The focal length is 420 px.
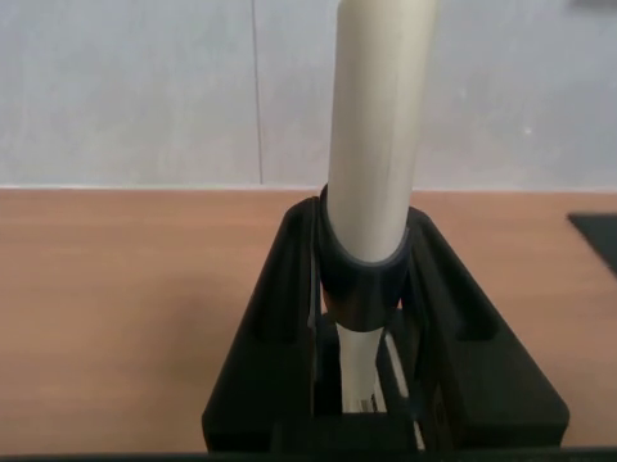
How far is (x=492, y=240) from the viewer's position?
2.225 feet

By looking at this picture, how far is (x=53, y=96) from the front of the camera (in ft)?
2.175

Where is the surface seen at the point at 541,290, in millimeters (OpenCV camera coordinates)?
(338, 86, 593)

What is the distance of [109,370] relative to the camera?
44.8 centimetres

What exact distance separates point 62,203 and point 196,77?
0.285 m

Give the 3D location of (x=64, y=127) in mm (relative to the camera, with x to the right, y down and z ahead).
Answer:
(-395, -168, 697)

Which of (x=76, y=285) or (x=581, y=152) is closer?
(x=76, y=285)

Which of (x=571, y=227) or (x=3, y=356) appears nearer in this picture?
(x=3, y=356)

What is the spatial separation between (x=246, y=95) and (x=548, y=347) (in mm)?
566

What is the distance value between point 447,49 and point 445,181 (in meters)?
0.251

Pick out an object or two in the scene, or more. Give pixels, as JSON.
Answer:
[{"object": "utensil", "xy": [379, 116]}]

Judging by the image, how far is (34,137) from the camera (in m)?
0.703

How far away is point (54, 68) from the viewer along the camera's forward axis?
2.088 feet

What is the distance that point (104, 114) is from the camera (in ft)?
2.253

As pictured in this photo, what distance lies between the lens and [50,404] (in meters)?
0.415

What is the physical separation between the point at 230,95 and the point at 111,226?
10.70 inches

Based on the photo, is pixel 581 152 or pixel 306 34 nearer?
pixel 306 34

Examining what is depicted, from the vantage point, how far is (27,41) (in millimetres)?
611
